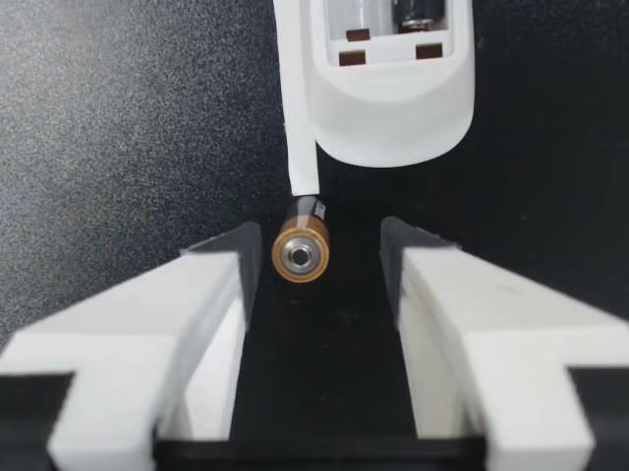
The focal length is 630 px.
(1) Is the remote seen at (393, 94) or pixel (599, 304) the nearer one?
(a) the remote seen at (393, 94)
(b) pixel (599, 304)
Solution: a
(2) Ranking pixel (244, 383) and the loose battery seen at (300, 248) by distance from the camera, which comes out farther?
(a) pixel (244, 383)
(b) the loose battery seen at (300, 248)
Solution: a
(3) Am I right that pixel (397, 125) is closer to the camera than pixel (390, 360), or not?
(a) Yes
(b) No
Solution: a
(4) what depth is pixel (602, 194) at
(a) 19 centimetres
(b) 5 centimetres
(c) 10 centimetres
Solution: a
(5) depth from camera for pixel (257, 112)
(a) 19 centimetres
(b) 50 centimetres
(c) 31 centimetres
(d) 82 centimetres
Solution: a
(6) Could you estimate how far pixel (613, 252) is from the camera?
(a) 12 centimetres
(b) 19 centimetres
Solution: b
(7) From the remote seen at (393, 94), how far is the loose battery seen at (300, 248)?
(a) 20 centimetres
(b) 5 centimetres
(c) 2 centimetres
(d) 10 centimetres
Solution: b
